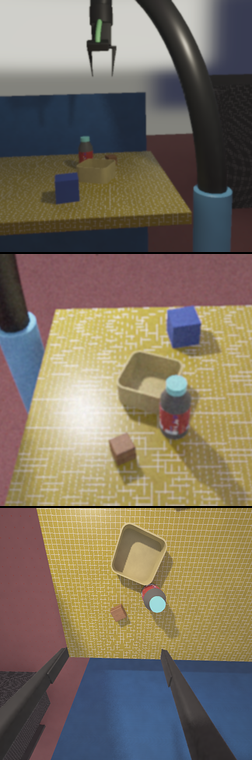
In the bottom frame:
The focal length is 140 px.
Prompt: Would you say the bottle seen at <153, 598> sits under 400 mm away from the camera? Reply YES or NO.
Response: YES

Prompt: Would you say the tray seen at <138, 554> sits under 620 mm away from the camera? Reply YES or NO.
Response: YES

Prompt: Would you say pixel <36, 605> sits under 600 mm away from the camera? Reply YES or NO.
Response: NO

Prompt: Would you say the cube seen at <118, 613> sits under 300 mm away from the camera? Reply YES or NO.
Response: NO

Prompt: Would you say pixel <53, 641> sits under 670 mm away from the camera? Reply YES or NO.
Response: NO

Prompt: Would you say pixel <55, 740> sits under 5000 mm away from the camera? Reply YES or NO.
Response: YES

